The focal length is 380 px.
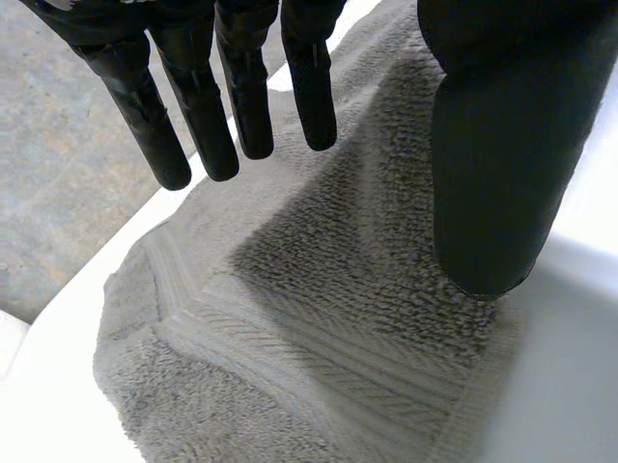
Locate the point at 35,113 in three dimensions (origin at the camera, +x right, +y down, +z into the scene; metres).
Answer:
(-0.395, -0.175, 0.540)

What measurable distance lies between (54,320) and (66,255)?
147 millimetres

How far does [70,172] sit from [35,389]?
34.6 centimetres

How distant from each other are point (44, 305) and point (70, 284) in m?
0.064

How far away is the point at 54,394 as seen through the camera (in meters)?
0.314

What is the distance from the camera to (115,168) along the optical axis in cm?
60.3

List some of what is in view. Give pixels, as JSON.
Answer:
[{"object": "towel", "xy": [319, 319]}]

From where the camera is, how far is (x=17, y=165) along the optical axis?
0.549 m

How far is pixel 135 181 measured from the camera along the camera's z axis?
0.621 metres

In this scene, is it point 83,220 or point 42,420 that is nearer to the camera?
point 42,420

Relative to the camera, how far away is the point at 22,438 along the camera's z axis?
0.299m

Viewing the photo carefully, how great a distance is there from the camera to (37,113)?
541 millimetres

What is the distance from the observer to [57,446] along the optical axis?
0.248 m

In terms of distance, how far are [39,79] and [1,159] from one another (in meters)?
0.127

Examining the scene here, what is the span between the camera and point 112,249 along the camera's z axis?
561 mm

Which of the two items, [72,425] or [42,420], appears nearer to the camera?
[72,425]

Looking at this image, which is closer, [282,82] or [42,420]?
[42,420]

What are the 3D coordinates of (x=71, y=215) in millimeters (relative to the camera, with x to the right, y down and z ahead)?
(-377, -30, 596)
